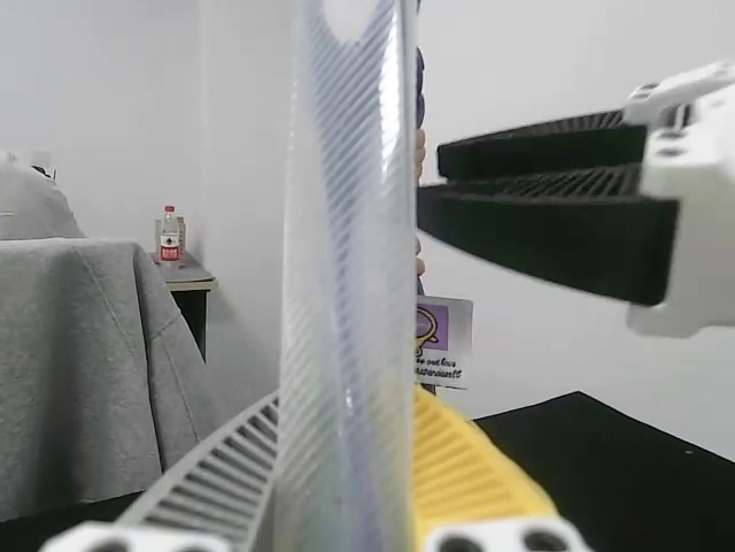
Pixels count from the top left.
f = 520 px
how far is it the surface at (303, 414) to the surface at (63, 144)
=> about 2164 mm
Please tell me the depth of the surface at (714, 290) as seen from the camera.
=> about 116 mm
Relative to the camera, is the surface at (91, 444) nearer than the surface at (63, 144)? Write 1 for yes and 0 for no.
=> 1
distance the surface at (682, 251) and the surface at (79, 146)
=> about 2183 mm
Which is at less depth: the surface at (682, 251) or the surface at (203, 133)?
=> the surface at (682, 251)
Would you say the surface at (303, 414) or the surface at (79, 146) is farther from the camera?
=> the surface at (79, 146)
